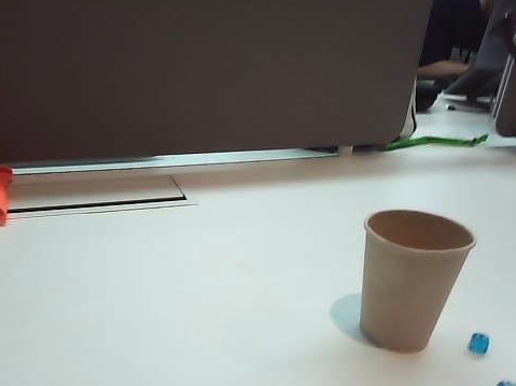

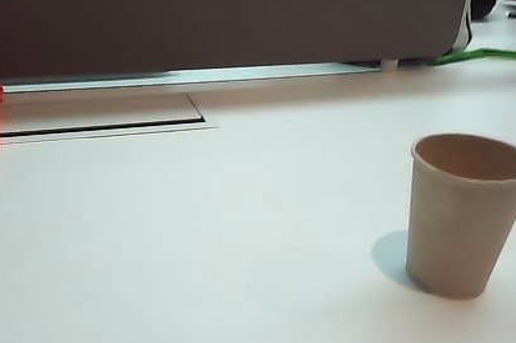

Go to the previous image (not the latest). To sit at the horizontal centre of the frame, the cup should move left.
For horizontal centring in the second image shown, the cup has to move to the left.
